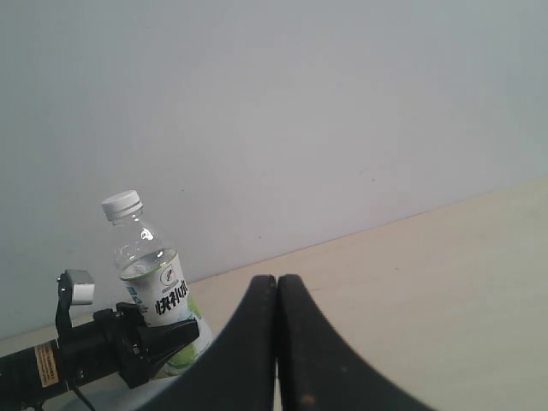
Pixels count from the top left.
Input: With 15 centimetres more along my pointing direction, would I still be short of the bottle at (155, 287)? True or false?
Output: True.
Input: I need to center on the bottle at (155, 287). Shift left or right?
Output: Left.
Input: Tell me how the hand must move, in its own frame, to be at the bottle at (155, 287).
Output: Left by 12.7 centimetres; down by 19.0 centimetres; forward by 30.0 centimetres.
